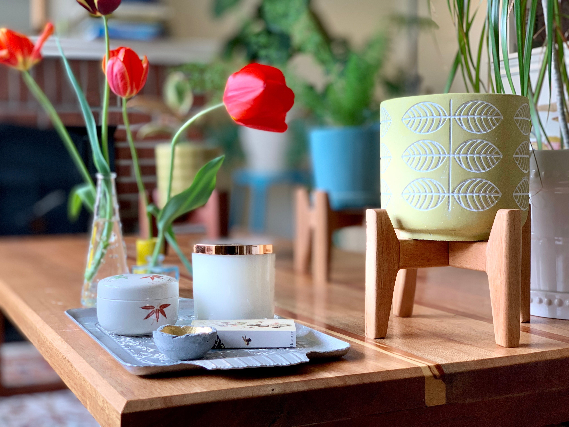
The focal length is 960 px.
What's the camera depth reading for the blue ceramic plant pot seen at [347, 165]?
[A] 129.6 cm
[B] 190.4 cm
B
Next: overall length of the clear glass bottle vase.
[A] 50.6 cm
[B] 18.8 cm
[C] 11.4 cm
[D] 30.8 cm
B
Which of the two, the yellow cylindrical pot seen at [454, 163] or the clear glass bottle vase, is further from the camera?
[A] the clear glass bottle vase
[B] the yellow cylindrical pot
A
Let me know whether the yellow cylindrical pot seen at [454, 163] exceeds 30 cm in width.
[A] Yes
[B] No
B
